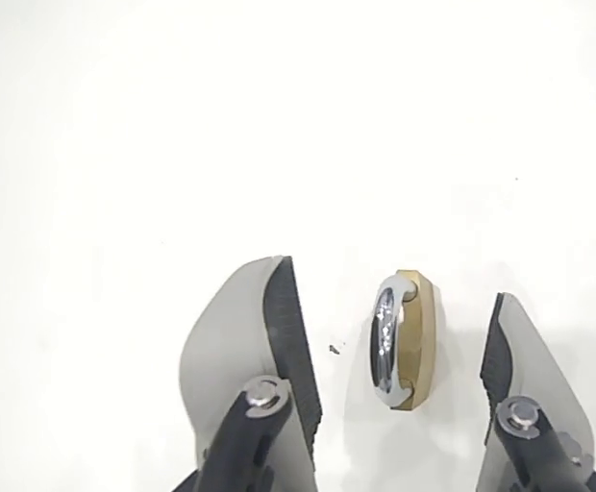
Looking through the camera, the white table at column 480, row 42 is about 181 millimetres away.
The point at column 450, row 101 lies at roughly 181 millimetres from the camera.
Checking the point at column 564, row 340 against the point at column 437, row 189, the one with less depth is the point at column 564, row 340.
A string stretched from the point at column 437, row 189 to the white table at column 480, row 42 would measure 61 millimetres.
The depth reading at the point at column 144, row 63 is 246 millimetres.
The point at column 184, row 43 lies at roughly 239 millimetres from the camera.
